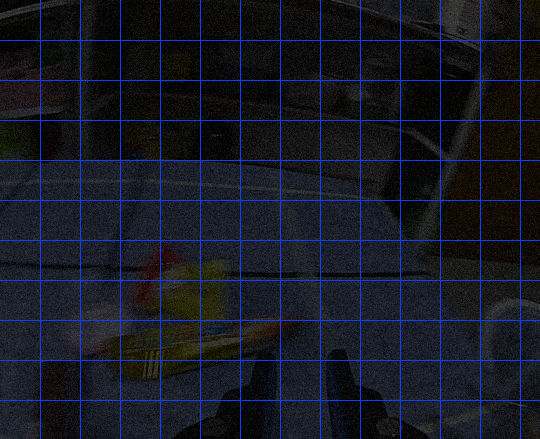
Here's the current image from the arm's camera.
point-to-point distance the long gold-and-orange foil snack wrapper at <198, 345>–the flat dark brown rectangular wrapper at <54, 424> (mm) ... 102
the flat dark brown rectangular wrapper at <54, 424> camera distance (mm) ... 140
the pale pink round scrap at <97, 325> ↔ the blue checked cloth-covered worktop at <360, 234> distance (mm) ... 277
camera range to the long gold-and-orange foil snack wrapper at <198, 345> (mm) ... 193
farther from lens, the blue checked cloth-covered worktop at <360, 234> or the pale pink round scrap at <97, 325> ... blue checked cloth-covered worktop
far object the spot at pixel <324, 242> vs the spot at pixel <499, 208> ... spot at pixel <499, 208>
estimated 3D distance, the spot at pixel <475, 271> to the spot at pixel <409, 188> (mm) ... 413
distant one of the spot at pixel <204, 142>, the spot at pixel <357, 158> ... spot at pixel <357, 158>
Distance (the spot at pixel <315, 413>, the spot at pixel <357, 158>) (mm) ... 1264
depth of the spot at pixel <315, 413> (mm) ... 181
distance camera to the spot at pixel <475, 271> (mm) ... 1131
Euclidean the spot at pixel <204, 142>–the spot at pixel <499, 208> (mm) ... 1080
